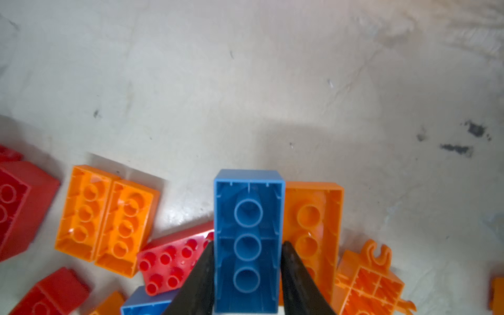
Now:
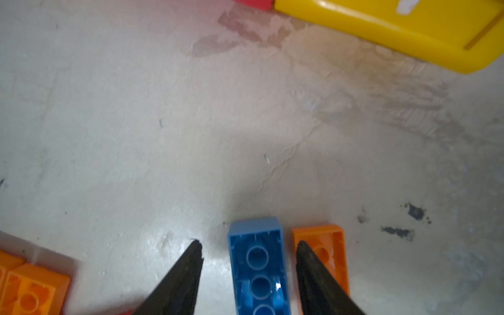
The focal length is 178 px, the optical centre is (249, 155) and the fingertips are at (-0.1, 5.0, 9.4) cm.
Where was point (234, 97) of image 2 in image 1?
[299, 26]
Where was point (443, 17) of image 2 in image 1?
out of view
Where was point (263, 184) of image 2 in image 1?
[327, 107]
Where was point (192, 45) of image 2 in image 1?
out of view
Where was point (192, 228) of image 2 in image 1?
[262, 149]
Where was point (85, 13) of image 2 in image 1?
out of view
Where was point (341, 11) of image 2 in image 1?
out of view
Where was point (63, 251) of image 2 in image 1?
[151, 171]
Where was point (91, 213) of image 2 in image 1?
[173, 138]
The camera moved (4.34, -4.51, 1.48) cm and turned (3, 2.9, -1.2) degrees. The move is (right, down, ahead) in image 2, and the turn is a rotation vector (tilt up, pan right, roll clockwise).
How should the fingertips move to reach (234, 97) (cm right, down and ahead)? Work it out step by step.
In image 1: (299, 26)
Lens distortion: small
Without the rotation = (299, 26) rotated by (-3, -2.9, 1.2) degrees = (290, 42)
Parallax in x = 290 - 234 = 56 px
Pixels from centre = 290 - 249 = 41 px
Depth = (focal length · move right - pixels from centre · move ahead) / parallax = (178 · 4.34 - 41 · 1.48) / 56 = (772.52 - 60.68) / 56 = 711.84 / 56 = 12.7 cm
Right of the camera ≈ -1.0 cm
Down from the camera ≈ -3.8 cm
Offset = (right, down, depth) - fingertips = (-1.0, -3.8, 12.7) - (-0.1, 5.0, 9.4) = (-0.9, -8.8, 3.3) cm
Is that point where the fingertips would close? no
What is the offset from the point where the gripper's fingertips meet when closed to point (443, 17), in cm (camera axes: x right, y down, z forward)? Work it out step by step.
In image 1: out of view, so can't triangulate
Depth ≈ 8.8 cm
Right of the camera ≈ 9.7 cm
Down from the camera ≈ -6.4 cm
Offset = (right, down, depth) - fingertips = (9.7, -6.4, 8.8) - (-0.1, 5.0, 9.4) = (9.8, -11.4, -0.6) cm
Is that point where the fingertips would close? no
